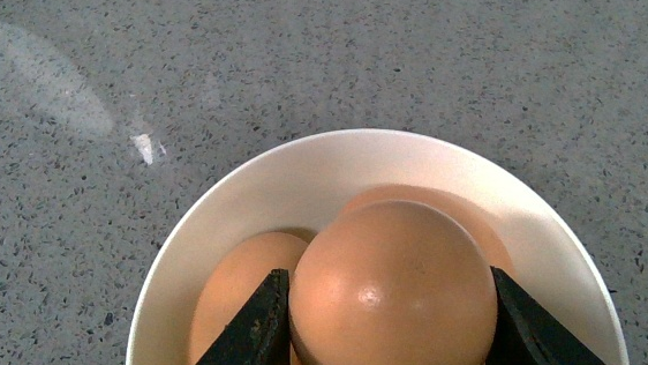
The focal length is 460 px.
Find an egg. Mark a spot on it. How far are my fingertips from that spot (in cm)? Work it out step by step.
Where the fingertips would meet: pixel (374, 285), depth: about 10.0 cm
Egg: pixel (392, 295), depth: about 7.7 cm
Ahead = object depth - fingertip depth = 7.7 - 10.0 = -2.3 cm
Right of the fingertips: about 0.1 cm
Down from the fingertips: about -0.4 cm
Total distance = sqrt(ahead^2 + right^2 + down^2) = sqrt((-2.3)^2 + 0.1^2 + (-0.4)^2) = 2.3 cm
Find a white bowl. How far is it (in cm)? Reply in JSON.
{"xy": [293, 187], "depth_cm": 14.0}
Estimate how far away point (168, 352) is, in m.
0.116
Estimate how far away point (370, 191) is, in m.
0.139
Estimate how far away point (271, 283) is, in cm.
9.0
